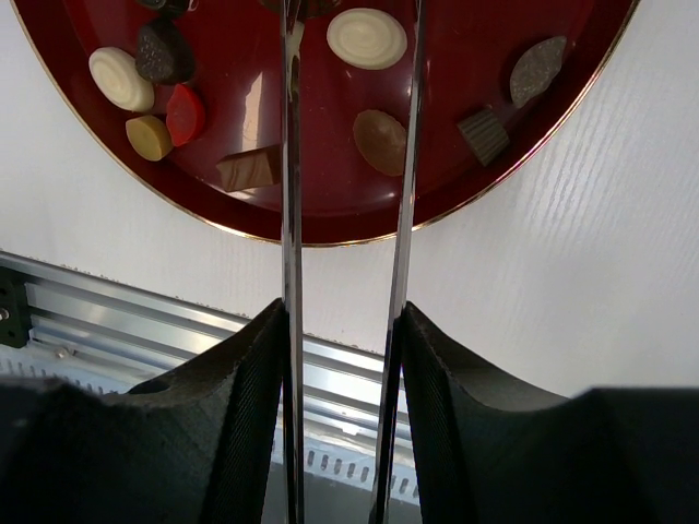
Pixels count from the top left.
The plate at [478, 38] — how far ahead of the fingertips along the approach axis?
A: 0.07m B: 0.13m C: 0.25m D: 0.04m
B

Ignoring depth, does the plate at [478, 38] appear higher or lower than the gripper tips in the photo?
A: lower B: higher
B

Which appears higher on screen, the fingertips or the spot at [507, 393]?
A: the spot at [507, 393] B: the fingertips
B

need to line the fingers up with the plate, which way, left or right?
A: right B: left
A

